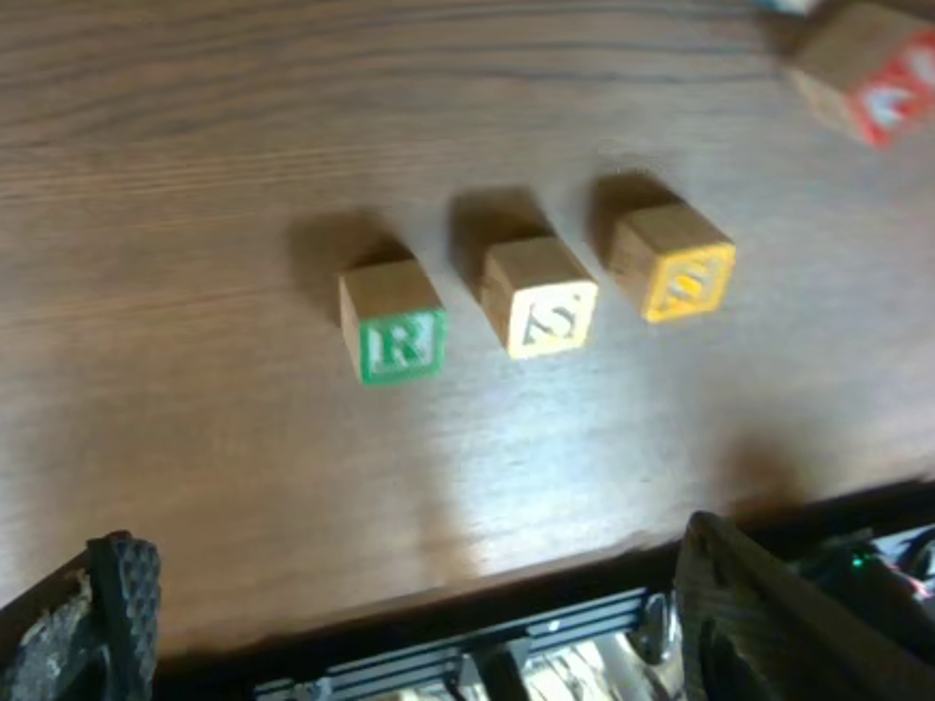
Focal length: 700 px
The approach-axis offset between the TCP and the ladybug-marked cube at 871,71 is 16.2 centimetres.
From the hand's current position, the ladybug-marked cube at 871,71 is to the right.
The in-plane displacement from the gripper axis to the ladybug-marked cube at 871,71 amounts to 15.3 centimetres to the right and 4.7 centimetres up.
